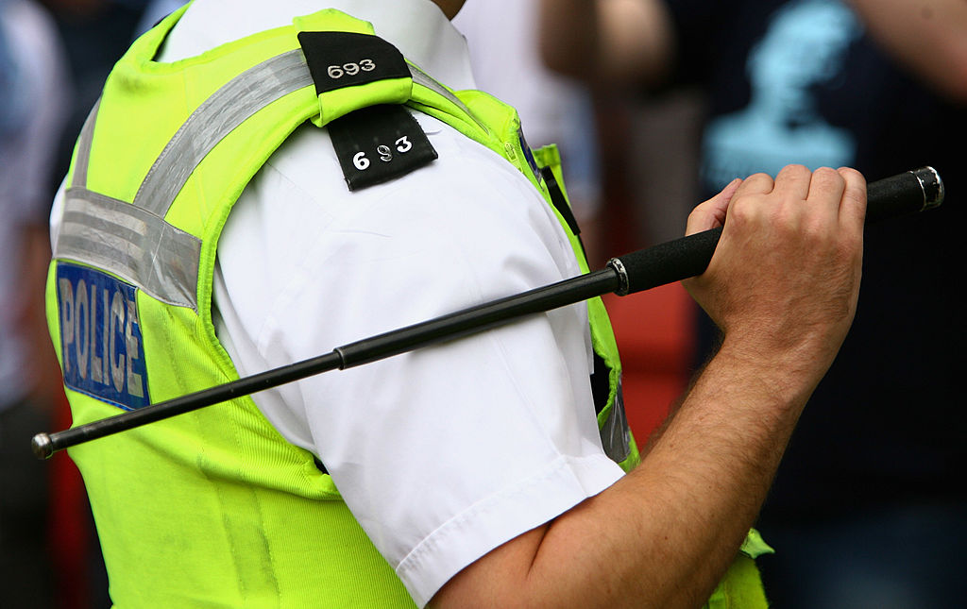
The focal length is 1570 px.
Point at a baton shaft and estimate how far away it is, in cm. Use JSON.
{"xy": [499, 310], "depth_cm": 82.8}
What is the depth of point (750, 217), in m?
0.920
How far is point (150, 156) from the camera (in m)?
0.930
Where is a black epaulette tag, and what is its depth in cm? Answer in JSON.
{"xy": [350, 59], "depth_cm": 88.8}
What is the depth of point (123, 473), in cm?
97.2
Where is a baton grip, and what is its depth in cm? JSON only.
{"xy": [703, 243], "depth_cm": 93.7}
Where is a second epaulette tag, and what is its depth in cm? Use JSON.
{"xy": [379, 145], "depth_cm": 86.0}
